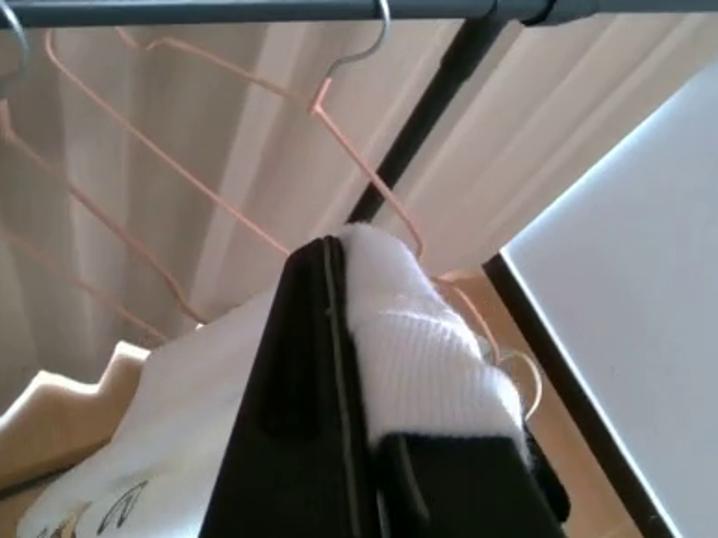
What is the depth value of the spot at pixel x=0, y=171? Round it. 0.7 meters.
camera-to-spot at pixel x=676, y=368 minus camera-to-spot at pixel x=49, y=110? Round it. 0.9 meters.
For this photo, is the spot at pixel x=711, y=49 or the spot at pixel x=525, y=327 closer to the camera? The spot at pixel x=711, y=49.
For this image, determine the depth of the spot at pixel x=253, y=266. Round it. 1.2 meters.
From the camera, how far is the spot at pixel x=585, y=457? Round it. 1.7 meters.
Tell me the distance between the spot at pixel x=676, y=368 and the spot at pixel x=0, y=171. Round it. 1.4 meters.
If I drew a straight line from the spot at pixel x=253, y=266 to the spot at pixel x=525, y=327, how long would it be? Round it. 1.0 meters.
